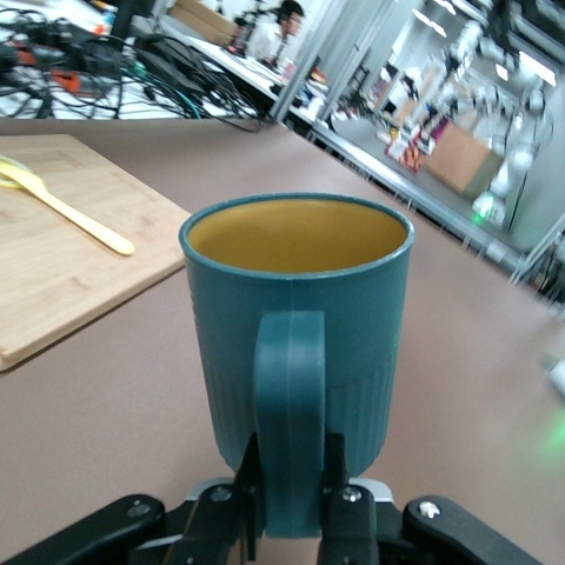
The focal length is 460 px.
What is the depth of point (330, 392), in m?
0.142
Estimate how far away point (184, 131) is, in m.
0.899
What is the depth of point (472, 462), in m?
0.505
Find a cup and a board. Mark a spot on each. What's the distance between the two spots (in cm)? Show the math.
Cup: at (299, 319), depth ≈ 12.5 cm
Board: at (14, 270), depth ≈ 34.7 cm
Offset across the image ≈ 23.2 cm
Depth offset = 34.7 - 12.5 = 22.2 cm
Straight-line distance = √(offset across the image² + depth offset²) = √(23.2² + 22.2²) = 32.1 cm
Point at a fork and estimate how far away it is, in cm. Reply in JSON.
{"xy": [90, 225], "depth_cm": 43.5}
